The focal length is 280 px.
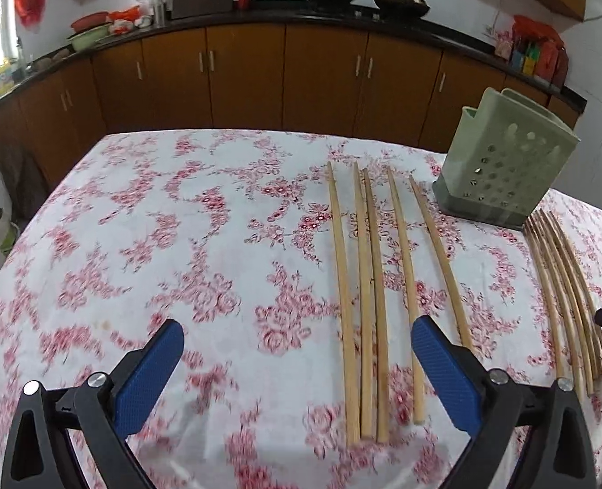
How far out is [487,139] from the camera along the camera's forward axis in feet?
0.629

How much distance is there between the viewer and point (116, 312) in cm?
16.6

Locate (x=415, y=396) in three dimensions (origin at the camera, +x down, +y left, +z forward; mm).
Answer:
(97, -73, 145)

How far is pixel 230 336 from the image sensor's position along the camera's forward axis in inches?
6.62

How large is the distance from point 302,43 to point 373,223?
118.3 centimetres

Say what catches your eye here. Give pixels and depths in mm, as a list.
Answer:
- pale green perforated utensil holder [505,165]: 207 mm
- floral tablecloth [143,241]: 212 mm

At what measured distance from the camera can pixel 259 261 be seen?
0.687 ft

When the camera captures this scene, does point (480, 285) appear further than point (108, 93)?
No

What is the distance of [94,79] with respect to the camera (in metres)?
1.049

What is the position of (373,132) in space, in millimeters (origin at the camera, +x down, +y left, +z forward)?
(-599, -389, 1356)

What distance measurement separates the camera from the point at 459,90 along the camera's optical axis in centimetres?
109.0

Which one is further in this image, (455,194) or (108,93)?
(108,93)

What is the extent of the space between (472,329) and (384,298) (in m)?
0.080

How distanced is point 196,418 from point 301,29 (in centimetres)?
135.0

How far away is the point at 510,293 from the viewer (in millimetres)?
200

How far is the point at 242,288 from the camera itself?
7.58 inches

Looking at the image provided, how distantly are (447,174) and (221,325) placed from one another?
0.859ft
